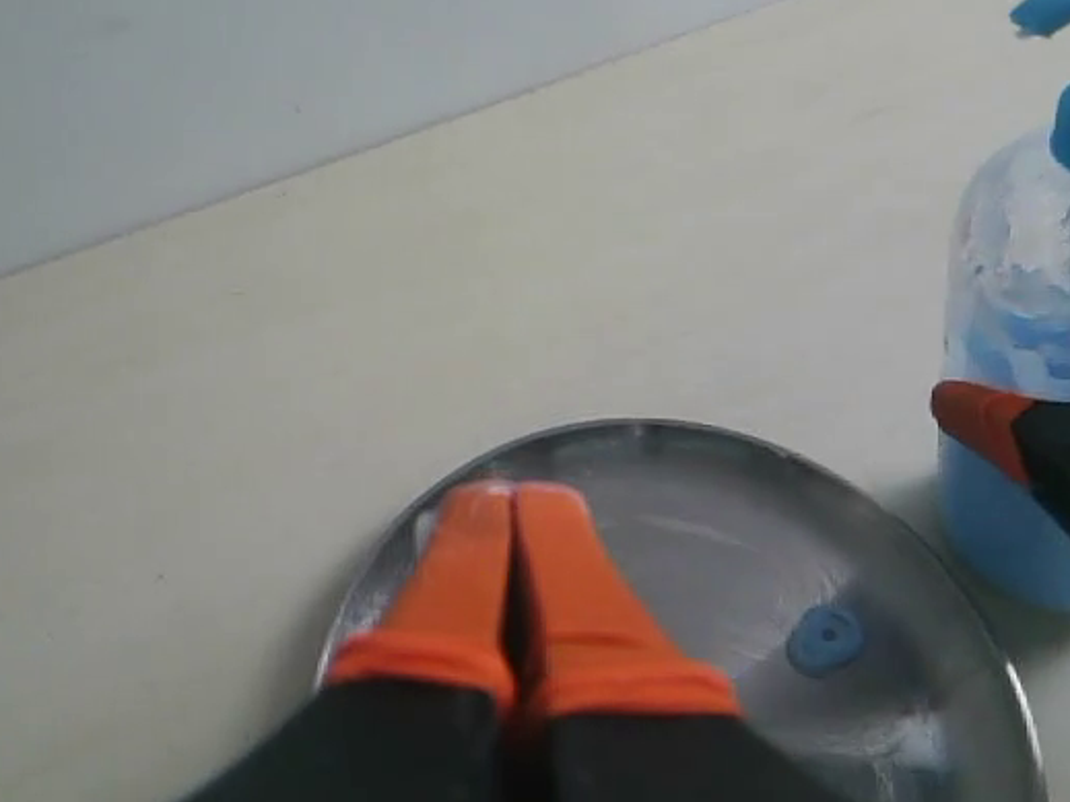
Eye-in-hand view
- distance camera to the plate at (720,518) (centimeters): 43.6
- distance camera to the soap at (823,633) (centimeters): 39.8
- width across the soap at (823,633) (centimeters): 3.0
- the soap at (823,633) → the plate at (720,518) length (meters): 0.062
